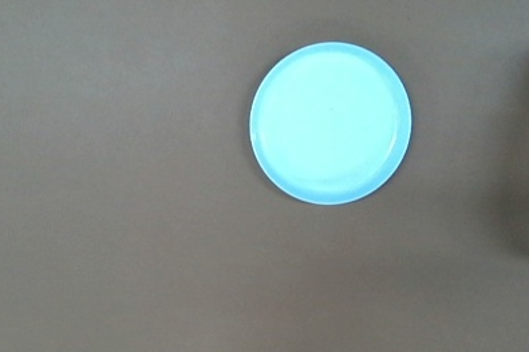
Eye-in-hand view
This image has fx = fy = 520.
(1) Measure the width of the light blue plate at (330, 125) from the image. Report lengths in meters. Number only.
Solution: 0.184
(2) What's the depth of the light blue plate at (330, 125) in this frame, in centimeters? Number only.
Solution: 61.2
